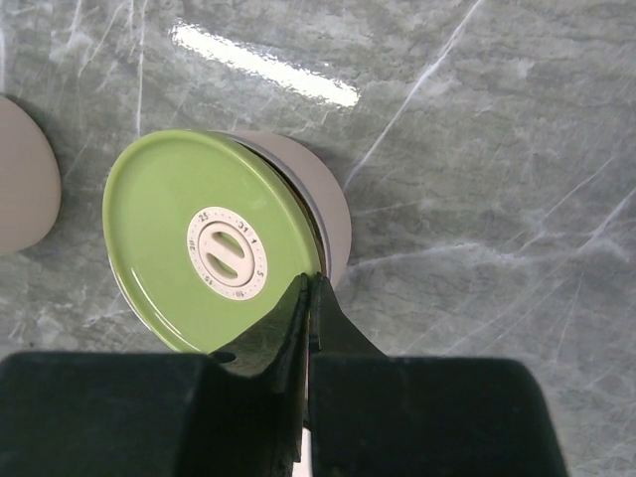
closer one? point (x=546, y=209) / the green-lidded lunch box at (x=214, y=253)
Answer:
green-lidded lunch box at (x=214, y=253)
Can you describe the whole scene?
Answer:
A round, pale pinkish container with a green lid sits on a glossy gray surface with white marble-like veins. The lid is tilted and has a pale round dial in its middle, and the tips of a black gripper are at its edge. Part of another pale pinkish object shows at the left side, and a bright light reflects off the surface near the top.
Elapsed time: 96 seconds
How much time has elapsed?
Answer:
96 seconds have elapsed.
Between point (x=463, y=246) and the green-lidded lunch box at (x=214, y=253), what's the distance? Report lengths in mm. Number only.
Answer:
133
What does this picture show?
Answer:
A black gripper is at the edge of a round container with a tilted green lid on a gray marbled surface.
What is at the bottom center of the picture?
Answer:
A black robotic gripper
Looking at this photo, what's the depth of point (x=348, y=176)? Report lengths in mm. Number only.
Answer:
222
